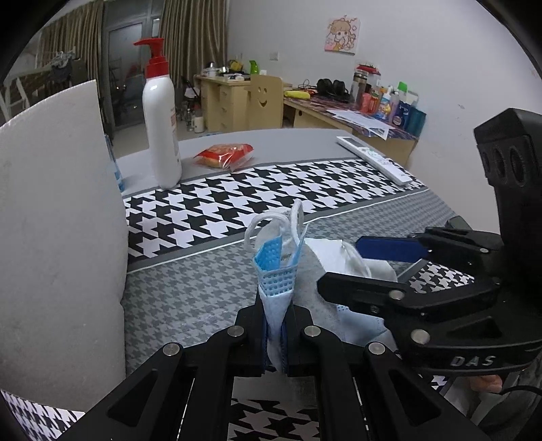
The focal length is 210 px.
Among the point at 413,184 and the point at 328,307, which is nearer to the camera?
the point at 328,307

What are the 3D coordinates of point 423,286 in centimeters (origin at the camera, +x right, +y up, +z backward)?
(16.7, -5.6, -18.2)

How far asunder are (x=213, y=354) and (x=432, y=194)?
47.3cm

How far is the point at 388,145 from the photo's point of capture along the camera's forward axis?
0.742 metres

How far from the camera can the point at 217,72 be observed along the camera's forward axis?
189.6cm

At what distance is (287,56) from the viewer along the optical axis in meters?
1.387

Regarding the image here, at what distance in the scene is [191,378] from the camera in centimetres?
6.3

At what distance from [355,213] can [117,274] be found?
0.269 meters

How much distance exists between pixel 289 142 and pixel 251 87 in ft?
3.004

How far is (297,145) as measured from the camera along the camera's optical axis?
0.382 metres

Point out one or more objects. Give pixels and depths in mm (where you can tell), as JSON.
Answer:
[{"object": "folded blue mask", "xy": [276, 282], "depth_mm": 84}, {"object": "white foam board", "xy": [58, 244]}]

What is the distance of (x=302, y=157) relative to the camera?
345mm

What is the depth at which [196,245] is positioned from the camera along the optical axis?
7.54 inches

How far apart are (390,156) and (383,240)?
89.3cm

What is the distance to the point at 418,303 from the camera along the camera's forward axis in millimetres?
71

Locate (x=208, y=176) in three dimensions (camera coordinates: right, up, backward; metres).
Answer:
(-0.091, 0.083, -0.275)

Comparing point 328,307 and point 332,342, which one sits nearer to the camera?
point 332,342

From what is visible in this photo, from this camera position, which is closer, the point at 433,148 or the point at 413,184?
the point at 413,184
